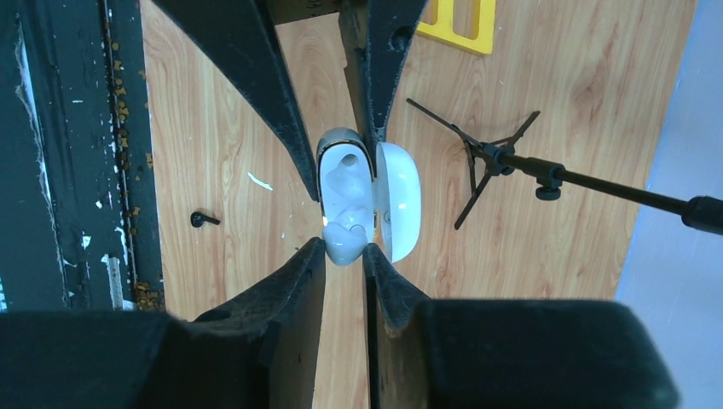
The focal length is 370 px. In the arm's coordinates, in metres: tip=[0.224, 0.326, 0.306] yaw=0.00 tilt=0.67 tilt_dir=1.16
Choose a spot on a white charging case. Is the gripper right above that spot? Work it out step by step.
White charging case: at (362, 198)
Going straight down, the gripper lands at: (343, 246)
Gap right in the picture ≈ 0.010 m
Gap up in the picture ≈ 0.018 m
Picture right, in the arm's axes = (cos(yaw), sin(yaw)) = (cos(0.00), sin(0.00)) = (1.000, 0.000)
Picture up, in the arm's axes = (-sin(yaw), cos(yaw)) = (0.000, 1.000)
Move = gap right × picture right + gap up × picture up = 0.010 × (1.000, 0.000) + 0.018 × (0.000, 1.000) = (0.010, 0.018) m
Goal = tip + move = (0.224, 0.326) + (0.010, 0.018) = (0.234, 0.344) m
Distance to move = √(0.010² + 0.018²) = 0.021 m
Lined up (within 0.02 m)? 0.021 ≥ 0.02, so no
